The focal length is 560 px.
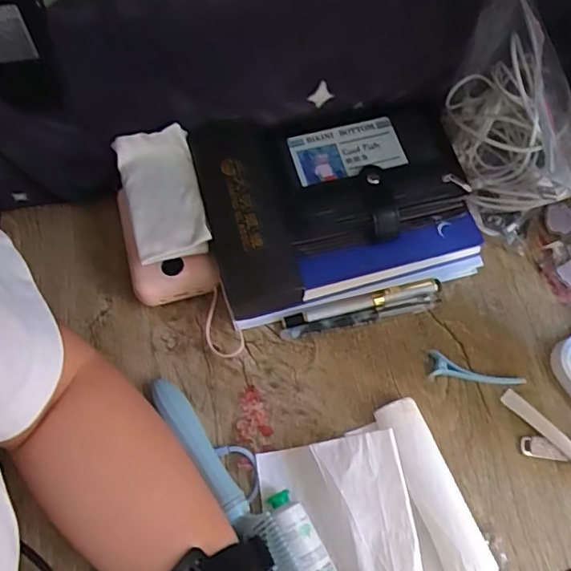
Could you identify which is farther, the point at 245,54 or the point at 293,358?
the point at 293,358

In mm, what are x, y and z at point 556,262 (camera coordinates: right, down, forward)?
(230, -19, 473)

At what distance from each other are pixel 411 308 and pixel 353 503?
16.1 centimetres

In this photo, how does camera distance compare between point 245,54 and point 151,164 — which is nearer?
point 245,54

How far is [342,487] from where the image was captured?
0.382 meters

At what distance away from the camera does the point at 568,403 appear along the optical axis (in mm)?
434

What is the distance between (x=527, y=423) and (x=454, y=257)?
0.454 ft

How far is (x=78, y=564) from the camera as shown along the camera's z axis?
1.259 ft

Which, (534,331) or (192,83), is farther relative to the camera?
(534,331)

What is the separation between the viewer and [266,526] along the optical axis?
37.0 centimetres

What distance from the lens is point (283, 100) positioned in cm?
43.6

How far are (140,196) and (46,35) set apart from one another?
0.422 feet

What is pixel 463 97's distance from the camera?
453 millimetres

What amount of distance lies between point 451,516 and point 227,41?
1.157ft

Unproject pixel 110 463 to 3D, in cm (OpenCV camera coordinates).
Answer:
(-11.0, 11.1, 35.0)

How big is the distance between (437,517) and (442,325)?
151 millimetres

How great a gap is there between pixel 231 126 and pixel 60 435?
25.9cm

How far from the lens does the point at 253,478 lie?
16.20 inches

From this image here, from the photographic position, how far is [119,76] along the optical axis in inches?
15.83

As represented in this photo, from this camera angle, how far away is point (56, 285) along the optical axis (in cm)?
47.5

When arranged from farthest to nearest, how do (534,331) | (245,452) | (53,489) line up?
(534,331)
(245,452)
(53,489)

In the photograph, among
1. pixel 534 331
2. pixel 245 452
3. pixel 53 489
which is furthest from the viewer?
pixel 534 331

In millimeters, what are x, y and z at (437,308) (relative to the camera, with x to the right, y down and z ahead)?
(125, 19, 460)
